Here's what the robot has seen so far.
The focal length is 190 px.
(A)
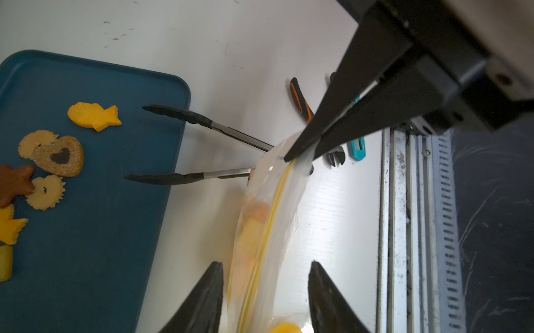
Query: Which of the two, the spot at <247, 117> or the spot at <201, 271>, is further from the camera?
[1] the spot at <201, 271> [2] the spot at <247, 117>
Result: 2
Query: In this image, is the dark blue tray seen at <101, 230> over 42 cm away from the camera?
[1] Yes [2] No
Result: 2
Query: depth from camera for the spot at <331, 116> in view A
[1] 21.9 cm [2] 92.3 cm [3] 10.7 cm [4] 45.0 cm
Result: 3
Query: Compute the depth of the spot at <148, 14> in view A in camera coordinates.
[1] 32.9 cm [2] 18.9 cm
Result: 1
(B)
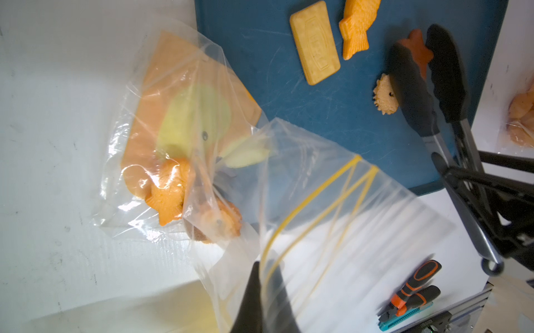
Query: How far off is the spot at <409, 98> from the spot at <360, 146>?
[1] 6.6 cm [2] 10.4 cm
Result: 1
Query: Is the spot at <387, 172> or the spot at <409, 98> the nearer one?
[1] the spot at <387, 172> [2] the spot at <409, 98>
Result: 2
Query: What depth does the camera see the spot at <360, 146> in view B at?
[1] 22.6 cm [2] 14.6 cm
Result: 1
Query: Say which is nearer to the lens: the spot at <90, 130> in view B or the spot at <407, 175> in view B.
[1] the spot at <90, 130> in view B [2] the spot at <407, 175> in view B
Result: 1
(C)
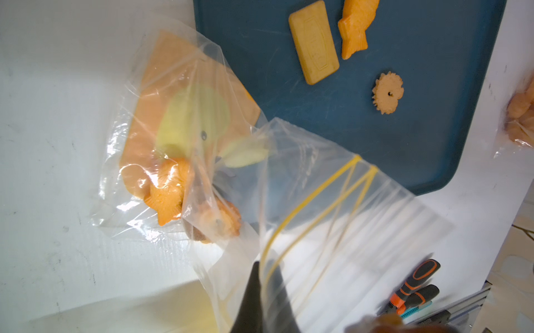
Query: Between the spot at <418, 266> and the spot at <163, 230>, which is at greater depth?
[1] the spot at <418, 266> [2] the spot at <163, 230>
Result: 1
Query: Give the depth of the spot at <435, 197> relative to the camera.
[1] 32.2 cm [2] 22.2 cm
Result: 1
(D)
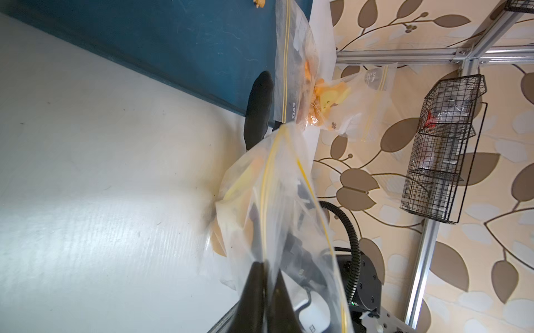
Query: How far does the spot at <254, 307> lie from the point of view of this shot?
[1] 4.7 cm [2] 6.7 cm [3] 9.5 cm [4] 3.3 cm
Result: 2
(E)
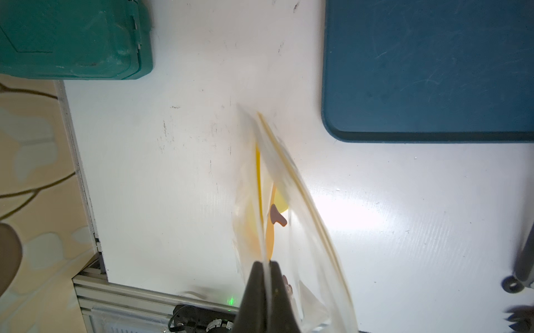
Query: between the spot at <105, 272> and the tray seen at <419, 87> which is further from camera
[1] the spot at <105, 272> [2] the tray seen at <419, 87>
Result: 1
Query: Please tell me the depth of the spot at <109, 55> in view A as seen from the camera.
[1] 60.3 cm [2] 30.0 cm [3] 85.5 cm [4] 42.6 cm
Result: 2
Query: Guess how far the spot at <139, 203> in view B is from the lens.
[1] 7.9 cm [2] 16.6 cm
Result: 2
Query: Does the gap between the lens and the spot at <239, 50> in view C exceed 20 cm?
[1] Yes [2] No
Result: 2
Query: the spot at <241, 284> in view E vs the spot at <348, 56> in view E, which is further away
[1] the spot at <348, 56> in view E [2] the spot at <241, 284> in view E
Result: 2
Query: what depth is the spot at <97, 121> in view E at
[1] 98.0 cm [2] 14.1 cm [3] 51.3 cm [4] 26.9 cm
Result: 4
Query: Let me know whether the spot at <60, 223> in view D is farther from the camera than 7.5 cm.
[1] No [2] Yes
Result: 2
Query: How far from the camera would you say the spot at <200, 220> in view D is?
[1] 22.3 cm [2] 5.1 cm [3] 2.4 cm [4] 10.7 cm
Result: 1
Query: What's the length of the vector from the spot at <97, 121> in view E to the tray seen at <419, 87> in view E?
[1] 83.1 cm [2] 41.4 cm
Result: 2
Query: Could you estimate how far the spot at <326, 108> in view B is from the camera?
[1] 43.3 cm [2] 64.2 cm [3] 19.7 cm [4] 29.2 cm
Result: 3
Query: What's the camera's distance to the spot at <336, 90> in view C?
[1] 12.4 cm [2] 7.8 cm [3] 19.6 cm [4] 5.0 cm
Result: 3
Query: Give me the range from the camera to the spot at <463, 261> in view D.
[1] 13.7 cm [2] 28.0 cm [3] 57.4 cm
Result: 3
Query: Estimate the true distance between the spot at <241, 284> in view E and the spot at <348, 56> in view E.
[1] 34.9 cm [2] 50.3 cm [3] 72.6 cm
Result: 1
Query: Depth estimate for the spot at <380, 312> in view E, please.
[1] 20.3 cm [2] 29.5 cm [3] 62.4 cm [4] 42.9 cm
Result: 2
